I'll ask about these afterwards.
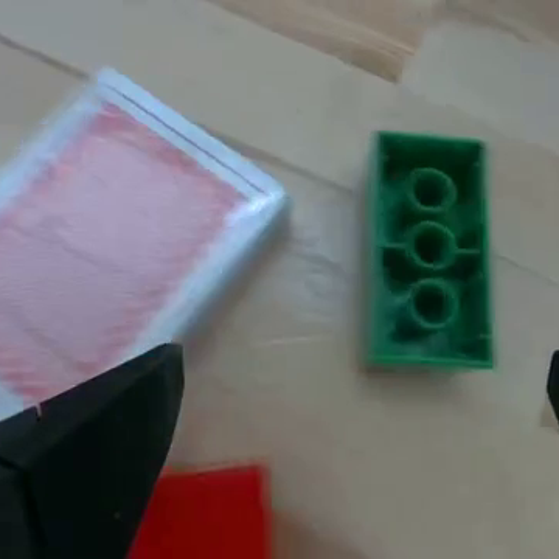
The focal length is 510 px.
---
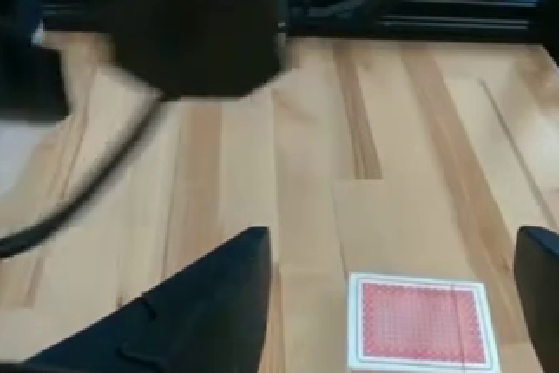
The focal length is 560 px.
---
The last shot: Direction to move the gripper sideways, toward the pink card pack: right.
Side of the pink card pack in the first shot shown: left.
